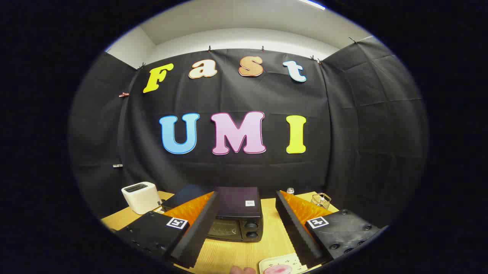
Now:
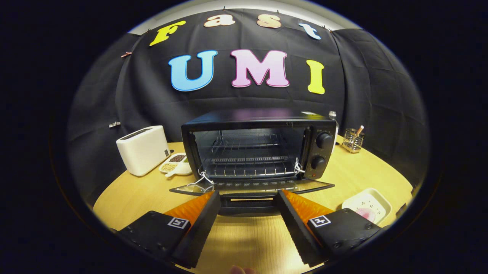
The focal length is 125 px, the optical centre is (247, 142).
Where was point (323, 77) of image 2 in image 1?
[304, 133]
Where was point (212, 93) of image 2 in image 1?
[197, 157]
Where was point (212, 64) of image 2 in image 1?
[195, 129]
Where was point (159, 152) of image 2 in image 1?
[153, 203]
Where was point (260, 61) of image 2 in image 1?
[238, 126]
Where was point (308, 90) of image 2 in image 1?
[286, 152]
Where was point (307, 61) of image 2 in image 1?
[287, 117]
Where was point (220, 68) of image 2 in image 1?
[202, 132]
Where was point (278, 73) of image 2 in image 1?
[255, 138]
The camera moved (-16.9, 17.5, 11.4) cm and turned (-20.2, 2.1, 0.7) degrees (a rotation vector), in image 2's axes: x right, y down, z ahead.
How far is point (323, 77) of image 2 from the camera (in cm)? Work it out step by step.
Match in image 1: (304, 133)
Lens distortion: too large to triangulate
Estimated depth ~ 66.6 cm
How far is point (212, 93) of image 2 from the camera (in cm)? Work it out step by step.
Match in image 1: (197, 157)
Lens distortion: too large to triangulate
Estimated depth ~ 64.6 cm
